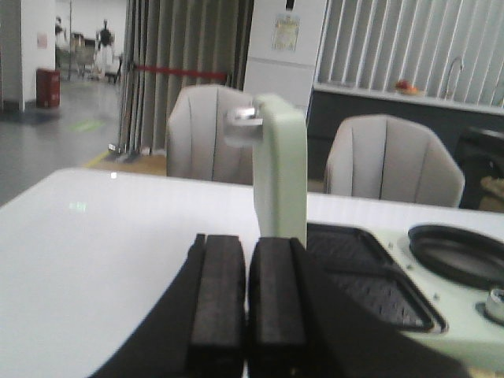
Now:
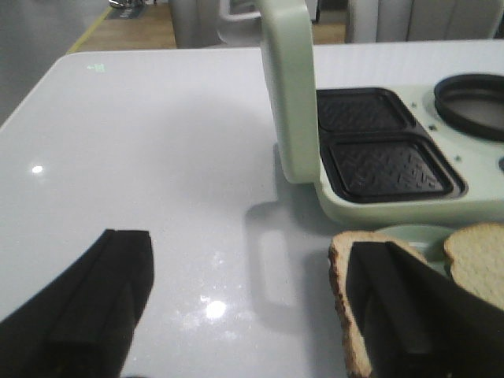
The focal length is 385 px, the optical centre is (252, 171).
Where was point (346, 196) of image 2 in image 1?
hidden
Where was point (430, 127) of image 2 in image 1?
[407, 266]
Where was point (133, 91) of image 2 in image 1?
[119, 205]
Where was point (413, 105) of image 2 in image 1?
[390, 245]
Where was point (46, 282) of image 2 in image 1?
out of view
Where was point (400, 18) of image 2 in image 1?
[372, 187]
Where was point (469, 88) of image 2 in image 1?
[441, 240]
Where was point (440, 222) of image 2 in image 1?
hidden
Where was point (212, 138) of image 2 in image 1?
hidden
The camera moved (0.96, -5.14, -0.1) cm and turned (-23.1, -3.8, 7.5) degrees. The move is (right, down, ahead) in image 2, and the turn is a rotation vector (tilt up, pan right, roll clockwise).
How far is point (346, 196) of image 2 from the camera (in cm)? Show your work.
In image 1: hidden, so can't triangulate
Estimated depth ≈ 38.8 cm
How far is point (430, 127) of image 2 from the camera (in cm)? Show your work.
In image 1: (407, 266)
Lens distortion: small
Without the rotation = (407, 266) rotated by (23.1, 3.8, -7.5) degrees = (438, 86)
Parallax in y = 86 − 127 = -41 px
Pixels from centre = 86 − 171 = -85 px
Depth = (focal length × move down − pixels from centre × move ahead) ÷ parallax = (385 × (-5.14) − (-85) × (-0.1)) ÷ (-41) = (-1978.9 − 8.5) ÷ (-41) = -1987.4 ÷ (-41) = 48.5 cm
